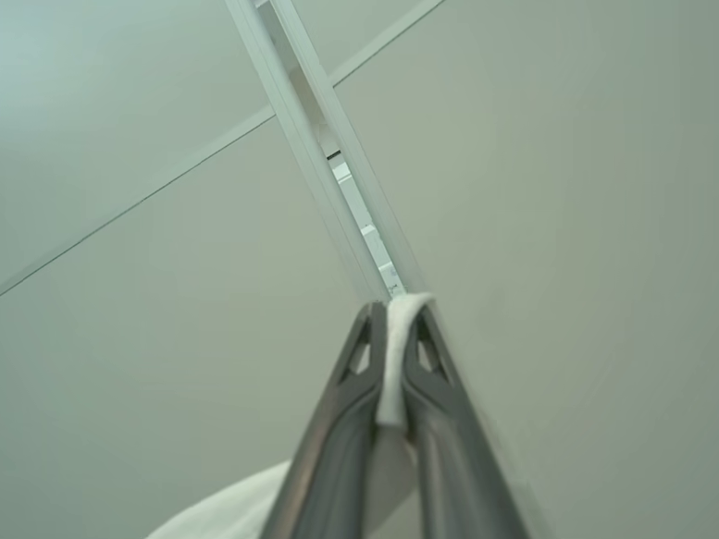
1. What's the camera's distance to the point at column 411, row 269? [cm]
52.3 cm
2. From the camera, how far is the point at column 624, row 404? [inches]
18.0 in
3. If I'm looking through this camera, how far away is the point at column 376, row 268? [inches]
21.1 in
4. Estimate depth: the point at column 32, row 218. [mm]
692 mm
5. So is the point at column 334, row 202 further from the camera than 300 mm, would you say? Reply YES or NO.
YES
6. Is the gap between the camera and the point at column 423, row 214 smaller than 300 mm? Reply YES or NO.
NO
